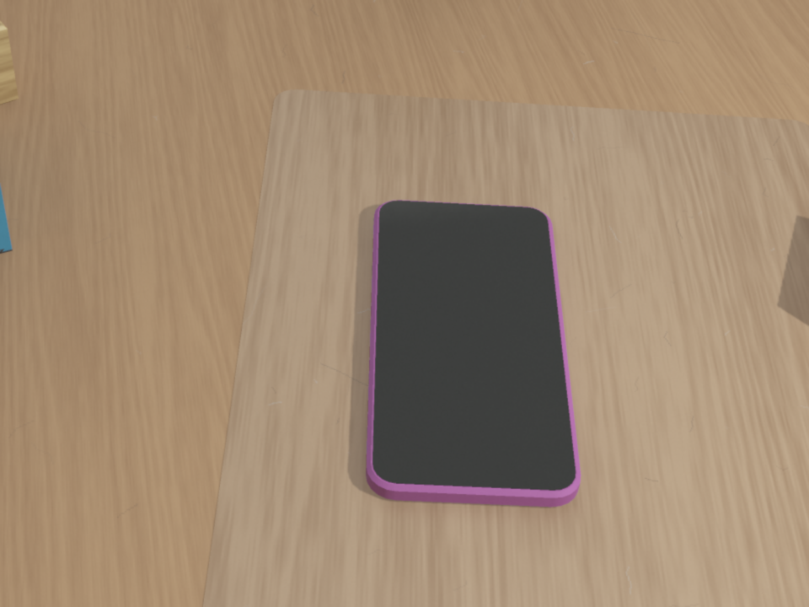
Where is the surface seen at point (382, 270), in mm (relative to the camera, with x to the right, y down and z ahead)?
(-9, -13, 538)

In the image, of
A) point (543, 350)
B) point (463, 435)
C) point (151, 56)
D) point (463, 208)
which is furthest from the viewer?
point (151, 56)

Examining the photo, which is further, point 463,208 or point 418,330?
point 463,208

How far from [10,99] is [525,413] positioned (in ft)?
0.940

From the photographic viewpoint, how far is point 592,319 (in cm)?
53.7

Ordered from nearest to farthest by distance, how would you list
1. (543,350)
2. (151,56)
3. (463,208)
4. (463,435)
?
(463,435)
(543,350)
(463,208)
(151,56)

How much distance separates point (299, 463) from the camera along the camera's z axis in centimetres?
47.5

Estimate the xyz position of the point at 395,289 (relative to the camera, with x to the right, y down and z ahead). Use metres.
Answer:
(-0.003, -0.005, 0.530)

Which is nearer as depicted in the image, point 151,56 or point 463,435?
point 463,435

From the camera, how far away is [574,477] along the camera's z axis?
0.468 m

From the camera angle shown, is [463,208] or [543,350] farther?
[463,208]

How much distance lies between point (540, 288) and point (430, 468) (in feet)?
0.339

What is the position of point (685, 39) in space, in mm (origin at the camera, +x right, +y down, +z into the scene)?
(143, -134, 690)

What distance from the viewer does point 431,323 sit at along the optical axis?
1.699 feet

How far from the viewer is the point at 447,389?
19.45 inches

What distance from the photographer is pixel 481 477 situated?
0.465 meters

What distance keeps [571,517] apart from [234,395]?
13.0 cm

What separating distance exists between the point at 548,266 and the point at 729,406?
0.091 m

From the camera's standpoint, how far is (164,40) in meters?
0.658

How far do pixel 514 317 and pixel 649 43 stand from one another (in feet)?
0.743

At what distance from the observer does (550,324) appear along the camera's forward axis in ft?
1.711

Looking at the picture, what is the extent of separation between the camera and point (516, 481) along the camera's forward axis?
0.465 metres

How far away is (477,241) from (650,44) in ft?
0.631
